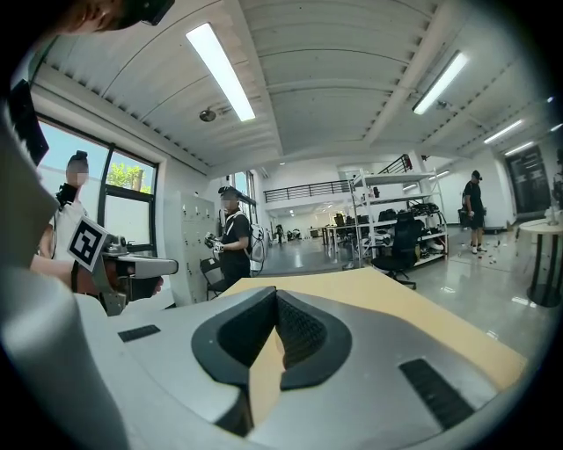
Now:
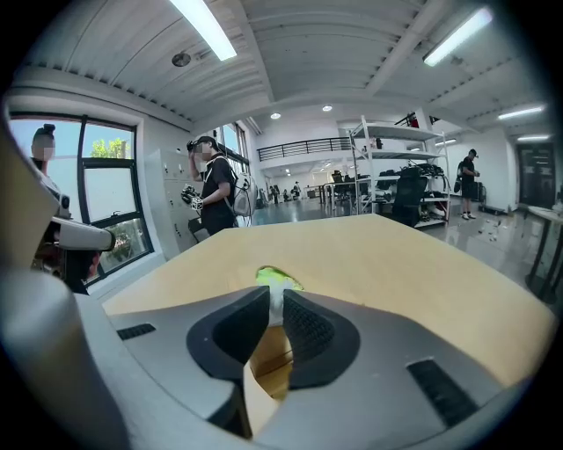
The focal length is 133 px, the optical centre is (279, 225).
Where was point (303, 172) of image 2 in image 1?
[306, 213]
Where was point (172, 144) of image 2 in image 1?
[191, 186]
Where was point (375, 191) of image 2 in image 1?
[374, 235]
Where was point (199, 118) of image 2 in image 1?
[216, 164]
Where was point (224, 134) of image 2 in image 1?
[235, 177]
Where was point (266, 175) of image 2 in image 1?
[271, 215]
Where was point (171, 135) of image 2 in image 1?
[189, 177]
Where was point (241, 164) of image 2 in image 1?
[248, 205]
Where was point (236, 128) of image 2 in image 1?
[246, 172]
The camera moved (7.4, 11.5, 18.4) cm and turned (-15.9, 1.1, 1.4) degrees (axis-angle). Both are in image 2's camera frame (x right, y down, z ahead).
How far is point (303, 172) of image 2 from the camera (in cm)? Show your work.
Same point in image 1: (306, 213)
Lens distortion: small
Corrected for the turn = (306, 213) rotated by (15.9, -1.1, -1.4) degrees = (304, 173)
Shift in x = 304 - 303 = 1 px, too small to triangulate
Estimated depth ≈ 521.7 cm
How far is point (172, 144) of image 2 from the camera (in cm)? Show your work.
Same point in image 1: (191, 186)
Lens distortion: too large to triangulate
Estimated depth ≈ 184.1 cm
